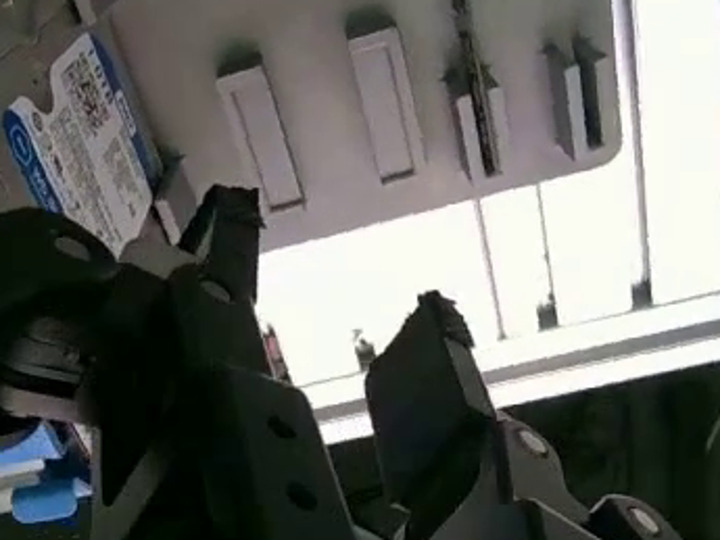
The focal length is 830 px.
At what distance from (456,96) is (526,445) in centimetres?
18.9

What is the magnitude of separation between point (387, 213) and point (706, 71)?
12.6 centimetres

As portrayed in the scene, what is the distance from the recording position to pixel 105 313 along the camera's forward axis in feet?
0.337

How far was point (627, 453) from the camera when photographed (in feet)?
4.775

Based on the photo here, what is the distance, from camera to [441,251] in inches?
13.69

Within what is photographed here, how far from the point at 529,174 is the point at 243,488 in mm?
267

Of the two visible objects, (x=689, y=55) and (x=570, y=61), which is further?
(x=689, y=55)

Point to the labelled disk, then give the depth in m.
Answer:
[61, 130], 0.218 m

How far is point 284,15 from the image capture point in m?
0.291

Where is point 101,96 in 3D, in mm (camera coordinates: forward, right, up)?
(258, -81, 54)

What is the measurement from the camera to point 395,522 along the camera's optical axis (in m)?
0.121

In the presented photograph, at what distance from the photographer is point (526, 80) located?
0.308 meters

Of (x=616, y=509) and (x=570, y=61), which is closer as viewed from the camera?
(x=616, y=509)

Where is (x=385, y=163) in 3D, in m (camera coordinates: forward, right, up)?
(0.310, 0.009, 0.039)

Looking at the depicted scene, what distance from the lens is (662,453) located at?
1462mm

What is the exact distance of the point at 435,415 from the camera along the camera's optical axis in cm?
13.1

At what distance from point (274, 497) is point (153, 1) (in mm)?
246
